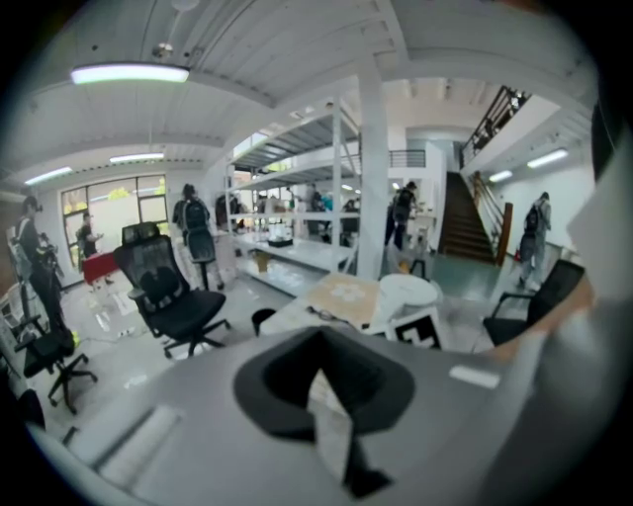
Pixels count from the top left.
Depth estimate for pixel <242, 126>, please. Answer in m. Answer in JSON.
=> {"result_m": 2.20}
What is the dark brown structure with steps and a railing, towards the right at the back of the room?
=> A staircase
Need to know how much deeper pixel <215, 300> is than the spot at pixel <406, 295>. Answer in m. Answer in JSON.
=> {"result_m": 0.67}
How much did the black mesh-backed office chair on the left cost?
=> Can't tell from the photo
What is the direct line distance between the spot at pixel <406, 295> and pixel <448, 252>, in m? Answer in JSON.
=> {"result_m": 3.92}
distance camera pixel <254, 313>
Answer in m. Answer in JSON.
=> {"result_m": 1.16}
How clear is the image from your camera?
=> It's a rather soft, blurry fisheye view with dark, rounded corners.
